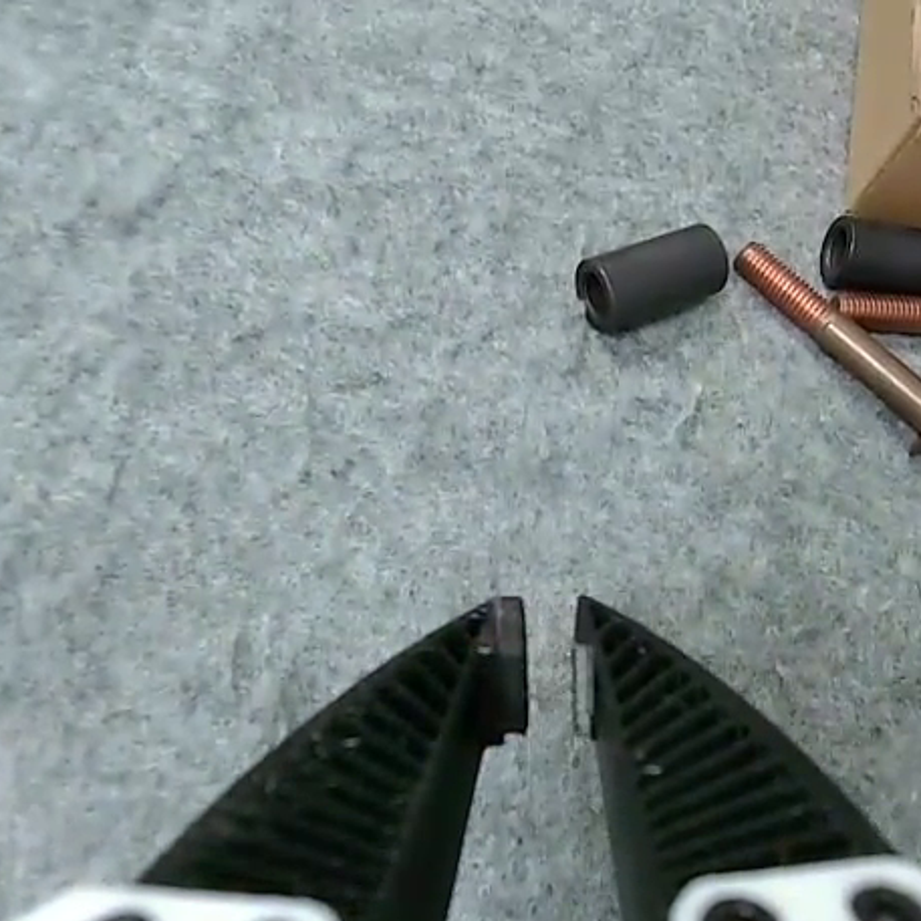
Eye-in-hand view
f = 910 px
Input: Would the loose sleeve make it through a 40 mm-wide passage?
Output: Yes.
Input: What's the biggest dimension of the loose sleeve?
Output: Roughly 39 mm.
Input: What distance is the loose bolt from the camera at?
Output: Roughly 226 mm.
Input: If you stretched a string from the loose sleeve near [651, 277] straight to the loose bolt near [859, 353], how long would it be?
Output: Roughly 55 mm.
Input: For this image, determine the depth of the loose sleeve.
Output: Roughly 224 mm.
